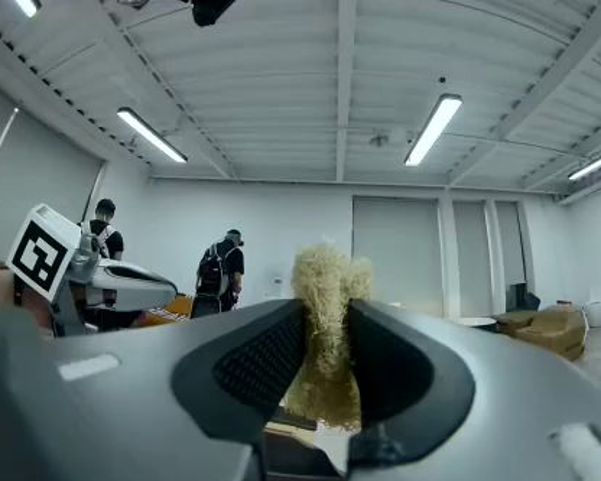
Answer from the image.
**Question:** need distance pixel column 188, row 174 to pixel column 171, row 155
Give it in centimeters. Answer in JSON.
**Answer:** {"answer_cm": 144.9}

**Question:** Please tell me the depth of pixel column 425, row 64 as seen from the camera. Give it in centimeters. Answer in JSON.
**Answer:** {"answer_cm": 118.2}

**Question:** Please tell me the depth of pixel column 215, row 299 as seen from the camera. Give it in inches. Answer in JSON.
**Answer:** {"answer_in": 88.1}

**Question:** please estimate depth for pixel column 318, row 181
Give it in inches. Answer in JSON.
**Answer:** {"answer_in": 133.8}

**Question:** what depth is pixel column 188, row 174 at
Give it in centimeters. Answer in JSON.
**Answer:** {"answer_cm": 375.1}

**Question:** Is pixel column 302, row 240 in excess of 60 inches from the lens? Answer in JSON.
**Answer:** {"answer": true}

